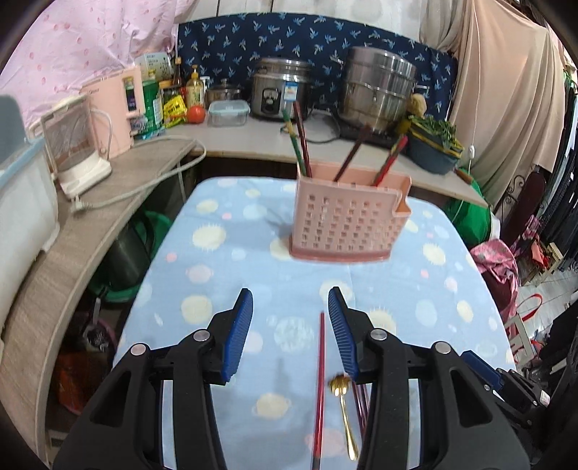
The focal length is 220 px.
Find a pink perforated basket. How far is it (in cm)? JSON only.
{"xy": [348, 221], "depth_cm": 31.1}
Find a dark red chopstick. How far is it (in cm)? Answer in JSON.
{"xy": [296, 103], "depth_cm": 26.9}
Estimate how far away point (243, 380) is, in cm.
21.9
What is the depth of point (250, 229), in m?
0.406
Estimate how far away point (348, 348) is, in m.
0.077
